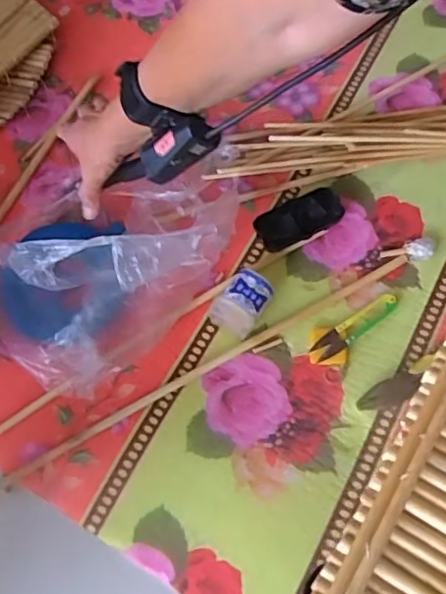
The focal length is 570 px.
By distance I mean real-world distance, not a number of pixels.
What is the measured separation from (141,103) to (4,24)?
1.777 feet

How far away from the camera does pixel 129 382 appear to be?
2.140 feet

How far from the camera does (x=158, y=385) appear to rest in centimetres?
65.7

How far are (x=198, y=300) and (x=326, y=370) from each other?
0.166 meters

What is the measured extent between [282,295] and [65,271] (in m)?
0.248

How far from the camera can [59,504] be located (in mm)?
619

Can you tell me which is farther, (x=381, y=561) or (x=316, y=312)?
(x=316, y=312)

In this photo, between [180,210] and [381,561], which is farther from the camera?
[180,210]

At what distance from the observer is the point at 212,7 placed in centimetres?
31.7

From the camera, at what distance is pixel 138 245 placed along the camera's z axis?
0.574 metres

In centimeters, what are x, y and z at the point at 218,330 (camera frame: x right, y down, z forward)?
(-0.5, 3.5, 66.8)

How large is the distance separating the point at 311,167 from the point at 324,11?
432 mm

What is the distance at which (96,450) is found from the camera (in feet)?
2.072

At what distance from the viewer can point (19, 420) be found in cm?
64.4

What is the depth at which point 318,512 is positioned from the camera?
0.590 meters

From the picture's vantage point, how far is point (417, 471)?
0.823ft

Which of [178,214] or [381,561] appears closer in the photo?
[381,561]

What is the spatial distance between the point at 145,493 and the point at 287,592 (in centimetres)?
16.5

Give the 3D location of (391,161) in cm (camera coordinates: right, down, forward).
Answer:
(21.5, -17.6, 71.5)

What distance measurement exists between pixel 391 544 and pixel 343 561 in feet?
0.069

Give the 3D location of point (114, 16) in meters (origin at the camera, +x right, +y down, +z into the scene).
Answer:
(-0.170, -0.443, 0.857)
